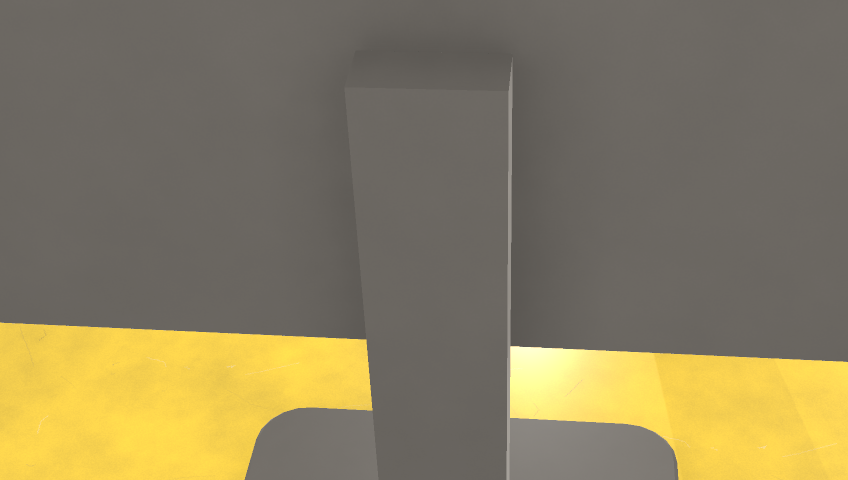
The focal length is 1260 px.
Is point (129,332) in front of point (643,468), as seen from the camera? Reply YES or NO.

NO

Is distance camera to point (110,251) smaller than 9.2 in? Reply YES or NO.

NO

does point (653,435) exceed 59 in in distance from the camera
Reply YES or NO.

NO

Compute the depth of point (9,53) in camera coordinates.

about 18.1 in

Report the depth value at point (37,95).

about 18.5 in

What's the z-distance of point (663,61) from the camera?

about 17.0 in

